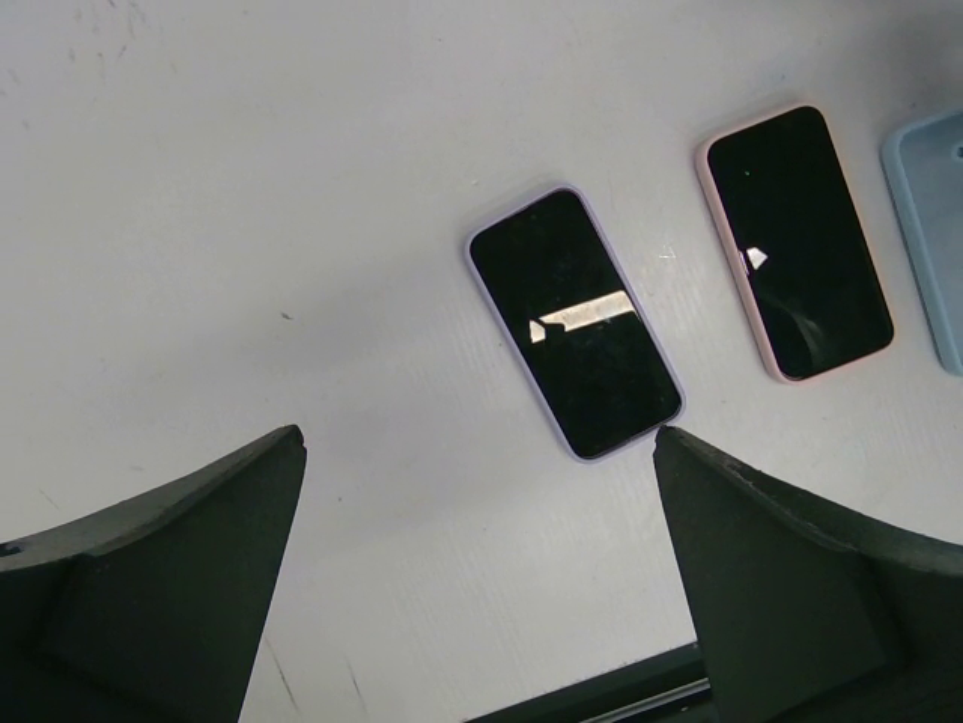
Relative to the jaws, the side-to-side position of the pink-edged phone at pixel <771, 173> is 16.1 centimeters to the right.
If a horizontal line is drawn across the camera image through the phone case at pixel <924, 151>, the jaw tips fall below it.
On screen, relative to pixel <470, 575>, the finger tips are higher.
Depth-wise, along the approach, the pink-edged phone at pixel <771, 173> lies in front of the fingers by 21.1 centimeters.
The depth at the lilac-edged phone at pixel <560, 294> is 33.3 centimeters.
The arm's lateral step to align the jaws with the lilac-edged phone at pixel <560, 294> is 4.3 centimeters to the right.
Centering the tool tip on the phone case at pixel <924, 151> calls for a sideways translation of 25.2 centimeters to the right.
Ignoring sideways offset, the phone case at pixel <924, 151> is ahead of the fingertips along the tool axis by 22.7 centimeters.
